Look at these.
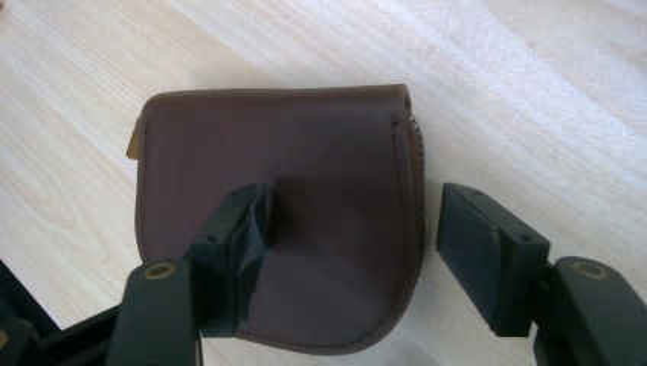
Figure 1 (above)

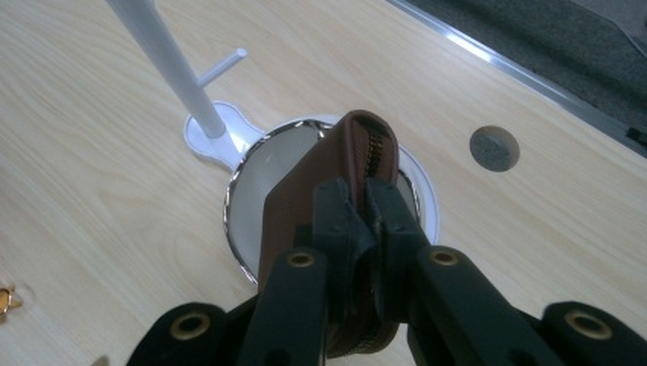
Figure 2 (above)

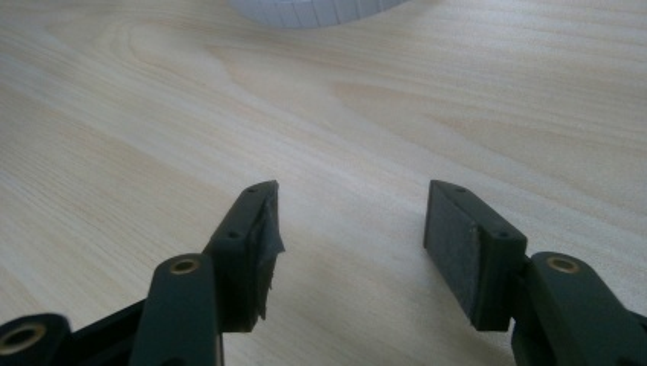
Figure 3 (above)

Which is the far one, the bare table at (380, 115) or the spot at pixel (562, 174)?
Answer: the bare table at (380, 115)
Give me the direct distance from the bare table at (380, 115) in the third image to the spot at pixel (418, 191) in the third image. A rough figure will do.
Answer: ~37 mm
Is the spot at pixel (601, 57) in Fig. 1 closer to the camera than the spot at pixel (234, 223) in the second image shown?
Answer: yes
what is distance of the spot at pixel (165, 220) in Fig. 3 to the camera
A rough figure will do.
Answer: ~147 mm
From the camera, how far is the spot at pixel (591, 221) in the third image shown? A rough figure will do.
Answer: ~104 mm
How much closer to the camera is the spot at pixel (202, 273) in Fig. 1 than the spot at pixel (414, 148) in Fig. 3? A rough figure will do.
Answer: 61 mm
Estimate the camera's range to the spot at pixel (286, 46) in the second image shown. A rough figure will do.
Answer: ~353 mm
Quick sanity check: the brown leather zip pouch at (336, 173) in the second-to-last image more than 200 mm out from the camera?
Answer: no
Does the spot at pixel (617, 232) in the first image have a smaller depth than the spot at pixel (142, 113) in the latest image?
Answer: yes
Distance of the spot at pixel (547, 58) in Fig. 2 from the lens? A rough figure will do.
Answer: ~1198 mm
